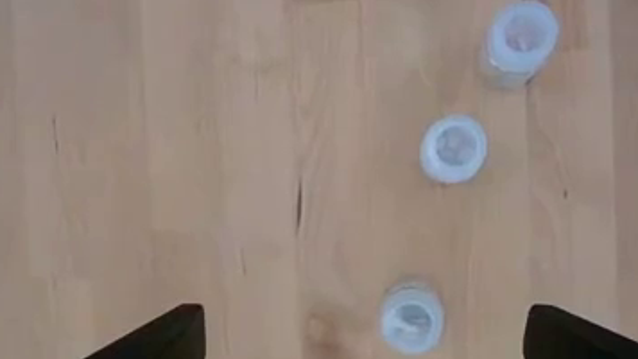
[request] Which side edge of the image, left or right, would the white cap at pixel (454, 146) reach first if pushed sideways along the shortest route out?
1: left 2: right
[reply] 2
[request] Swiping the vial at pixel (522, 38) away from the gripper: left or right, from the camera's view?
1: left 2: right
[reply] 2
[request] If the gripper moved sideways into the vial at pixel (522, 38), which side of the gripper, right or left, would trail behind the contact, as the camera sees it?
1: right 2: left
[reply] 2
